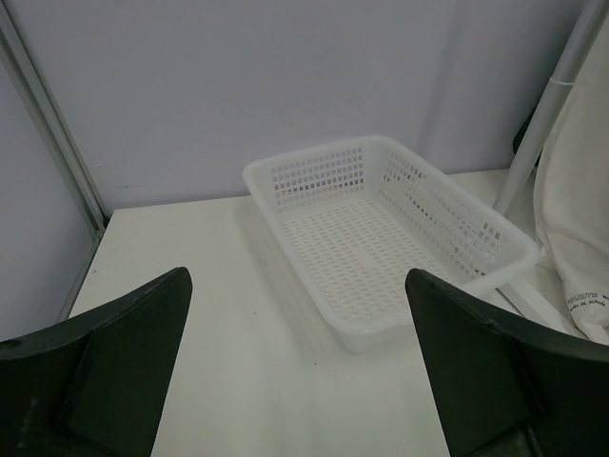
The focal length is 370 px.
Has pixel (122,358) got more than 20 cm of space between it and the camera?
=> nope
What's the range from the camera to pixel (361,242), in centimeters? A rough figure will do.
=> 57
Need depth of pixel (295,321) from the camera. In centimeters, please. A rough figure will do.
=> 47
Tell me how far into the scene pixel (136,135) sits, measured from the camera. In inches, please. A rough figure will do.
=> 23
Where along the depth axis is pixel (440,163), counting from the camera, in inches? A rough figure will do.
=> 28
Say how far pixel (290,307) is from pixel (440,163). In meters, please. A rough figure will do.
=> 0.43
